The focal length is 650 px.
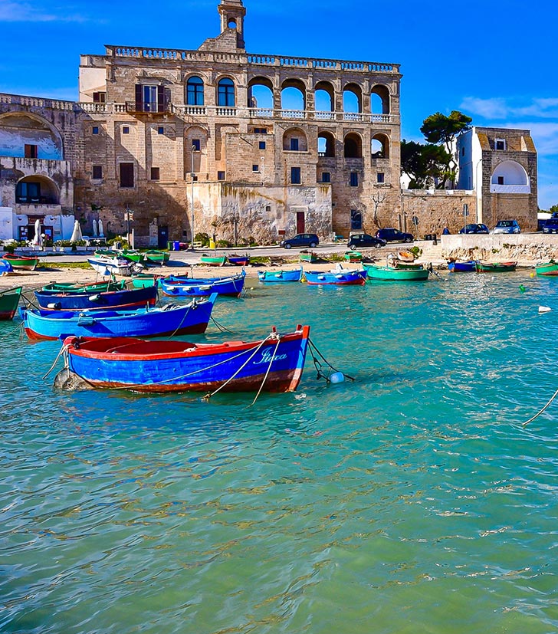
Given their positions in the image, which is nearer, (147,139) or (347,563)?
(347,563)

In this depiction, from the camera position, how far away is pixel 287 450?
30.5ft

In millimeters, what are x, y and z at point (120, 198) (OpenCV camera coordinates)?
(-12394, -9368, 51273)

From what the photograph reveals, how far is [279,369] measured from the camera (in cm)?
1208

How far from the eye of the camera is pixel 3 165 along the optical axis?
45.6 meters

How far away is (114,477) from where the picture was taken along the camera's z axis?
8.38 meters

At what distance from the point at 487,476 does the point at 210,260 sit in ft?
109

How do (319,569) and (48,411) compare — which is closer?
(319,569)

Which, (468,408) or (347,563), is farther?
(468,408)

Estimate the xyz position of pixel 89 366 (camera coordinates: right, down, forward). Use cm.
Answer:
(-368, 94, 1288)

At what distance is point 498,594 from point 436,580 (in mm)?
529

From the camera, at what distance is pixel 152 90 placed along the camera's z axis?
51.3 meters

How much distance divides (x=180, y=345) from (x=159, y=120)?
41575 millimetres

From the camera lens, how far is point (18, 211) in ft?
151

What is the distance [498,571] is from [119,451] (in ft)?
18.3

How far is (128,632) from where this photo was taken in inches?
206

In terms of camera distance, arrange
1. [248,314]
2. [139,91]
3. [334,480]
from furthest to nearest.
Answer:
[139,91], [248,314], [334,480]

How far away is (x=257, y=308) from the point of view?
2567 centimetres

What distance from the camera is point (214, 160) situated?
172 feet

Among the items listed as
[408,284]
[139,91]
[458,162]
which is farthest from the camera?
[458,162]

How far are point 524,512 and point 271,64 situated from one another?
171 ft

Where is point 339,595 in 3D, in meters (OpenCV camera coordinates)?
(0.52, 2.36, 5.62)

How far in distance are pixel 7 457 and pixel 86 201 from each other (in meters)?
44.0
